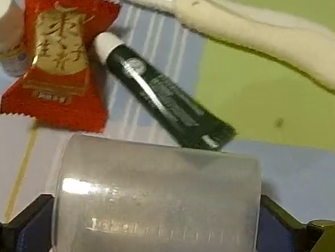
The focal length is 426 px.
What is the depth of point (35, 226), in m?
0.108
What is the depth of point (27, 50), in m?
0.204
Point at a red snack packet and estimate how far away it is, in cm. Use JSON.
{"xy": [57, 62], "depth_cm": 18.9}
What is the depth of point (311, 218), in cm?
17.2
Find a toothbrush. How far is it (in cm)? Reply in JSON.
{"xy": [229, 22], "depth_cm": 20.8}
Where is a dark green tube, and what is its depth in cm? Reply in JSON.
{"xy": [169, 97], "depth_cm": 19.3}
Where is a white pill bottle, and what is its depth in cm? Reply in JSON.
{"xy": [0, 31], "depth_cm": 19.2}
